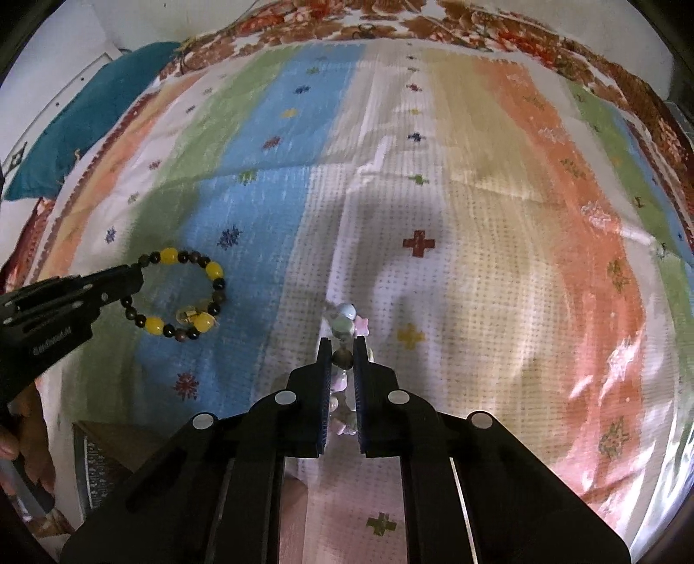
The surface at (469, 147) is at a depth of 20.0cm.
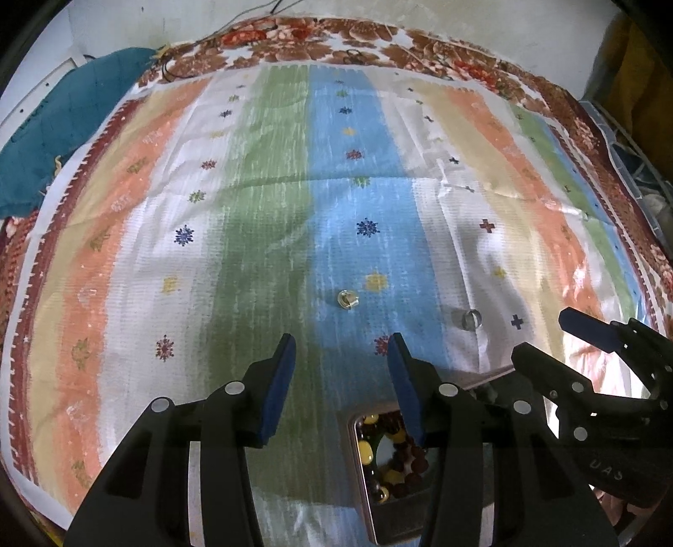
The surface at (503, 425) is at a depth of 6.1cm.
